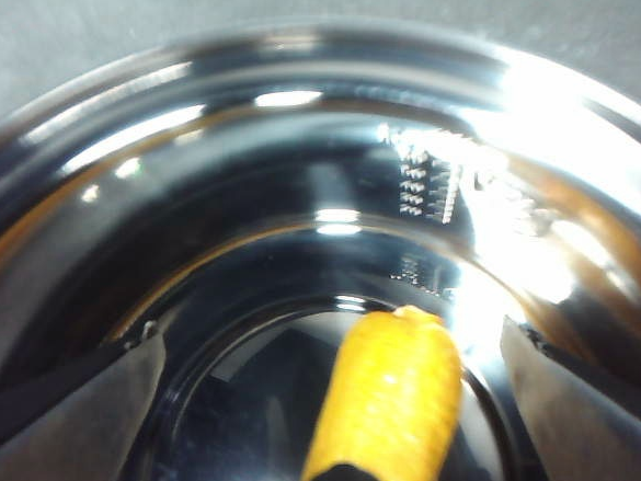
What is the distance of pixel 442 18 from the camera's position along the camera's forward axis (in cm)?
30.9

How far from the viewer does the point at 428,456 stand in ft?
0.44

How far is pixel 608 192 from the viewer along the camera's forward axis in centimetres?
12.4

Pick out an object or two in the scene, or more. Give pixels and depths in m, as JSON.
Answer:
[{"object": "corn", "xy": [385, 401], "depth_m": 0.137}]

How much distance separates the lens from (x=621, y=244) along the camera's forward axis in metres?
0.13

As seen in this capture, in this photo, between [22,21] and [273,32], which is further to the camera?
[22,21]

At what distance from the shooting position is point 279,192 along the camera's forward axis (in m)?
0.18

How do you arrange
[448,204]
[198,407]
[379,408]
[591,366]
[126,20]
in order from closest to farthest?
[591,366] → [379,408] → [448,204] → [198,407] → [126,20]

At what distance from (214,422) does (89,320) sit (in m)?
0.06

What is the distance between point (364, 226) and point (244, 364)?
0.08m

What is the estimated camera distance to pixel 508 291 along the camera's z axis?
17.4cm

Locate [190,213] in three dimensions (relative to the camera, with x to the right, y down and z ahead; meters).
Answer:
(-0.045, -0.009, 0.173)

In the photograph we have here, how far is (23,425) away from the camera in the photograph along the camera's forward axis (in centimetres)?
8.1

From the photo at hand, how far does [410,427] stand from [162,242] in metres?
0.10

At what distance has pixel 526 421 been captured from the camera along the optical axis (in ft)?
0.39

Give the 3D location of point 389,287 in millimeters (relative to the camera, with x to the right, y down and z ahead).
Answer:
(28, 19, 200)

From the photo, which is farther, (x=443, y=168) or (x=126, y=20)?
(x=126, y=20)

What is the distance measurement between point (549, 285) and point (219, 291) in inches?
4.82
